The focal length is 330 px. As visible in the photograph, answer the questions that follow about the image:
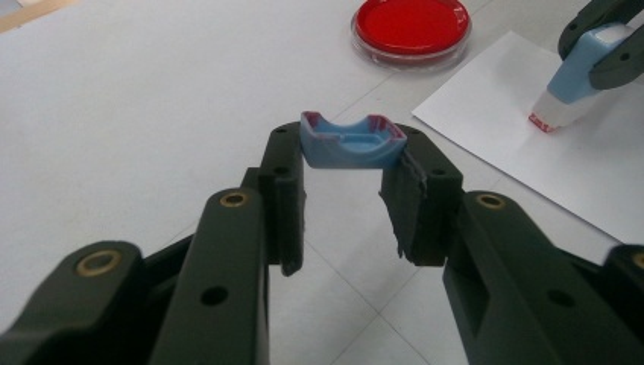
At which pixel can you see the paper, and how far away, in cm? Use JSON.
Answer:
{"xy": [577, 161], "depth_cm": 16.4}

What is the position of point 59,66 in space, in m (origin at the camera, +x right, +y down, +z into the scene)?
(-0.202, -0.090, 0.252)

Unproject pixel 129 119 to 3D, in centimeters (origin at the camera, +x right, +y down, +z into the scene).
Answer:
(-12.4, -4.1, 21.1)

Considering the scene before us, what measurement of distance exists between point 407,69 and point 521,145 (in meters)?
0.084

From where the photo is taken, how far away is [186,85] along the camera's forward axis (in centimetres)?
22.6

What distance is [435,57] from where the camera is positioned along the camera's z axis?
0.207 metres

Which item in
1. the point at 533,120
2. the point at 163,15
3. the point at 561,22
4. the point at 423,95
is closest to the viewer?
the point at 533,120

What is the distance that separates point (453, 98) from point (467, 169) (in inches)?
2.08

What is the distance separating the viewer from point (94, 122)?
8.34 inches

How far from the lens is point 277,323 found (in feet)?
0.440

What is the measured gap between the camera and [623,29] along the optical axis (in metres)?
0.142

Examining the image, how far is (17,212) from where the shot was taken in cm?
17.6

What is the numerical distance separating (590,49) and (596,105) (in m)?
0.058

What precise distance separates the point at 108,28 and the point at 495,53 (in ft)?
1.007

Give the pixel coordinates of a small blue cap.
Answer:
(350, 140)

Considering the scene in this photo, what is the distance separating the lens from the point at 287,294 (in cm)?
14.0

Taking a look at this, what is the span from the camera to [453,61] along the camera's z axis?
0.216 m

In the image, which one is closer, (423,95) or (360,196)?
(360,196)

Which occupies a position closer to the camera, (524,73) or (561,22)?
(524,73)
